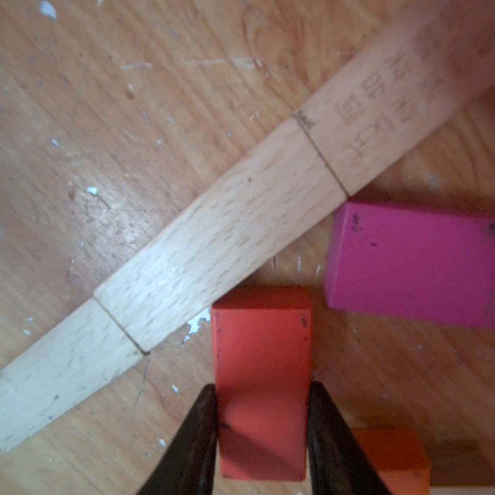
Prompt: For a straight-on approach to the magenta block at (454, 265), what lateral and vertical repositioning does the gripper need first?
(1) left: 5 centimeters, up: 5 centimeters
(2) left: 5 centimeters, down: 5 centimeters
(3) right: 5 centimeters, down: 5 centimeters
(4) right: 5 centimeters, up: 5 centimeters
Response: (4)

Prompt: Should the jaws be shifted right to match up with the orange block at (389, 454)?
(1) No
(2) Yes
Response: (2)

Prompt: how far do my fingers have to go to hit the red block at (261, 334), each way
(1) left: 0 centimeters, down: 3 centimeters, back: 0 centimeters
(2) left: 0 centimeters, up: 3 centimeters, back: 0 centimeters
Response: (2)

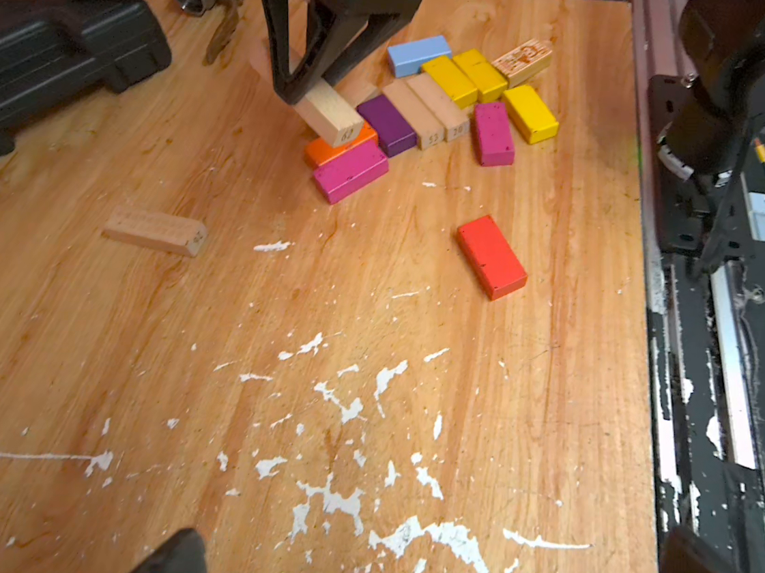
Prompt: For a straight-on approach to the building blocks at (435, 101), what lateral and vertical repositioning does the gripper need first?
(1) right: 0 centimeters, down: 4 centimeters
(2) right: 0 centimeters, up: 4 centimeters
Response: (2)

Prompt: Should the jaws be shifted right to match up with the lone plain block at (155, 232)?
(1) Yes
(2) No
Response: (2)

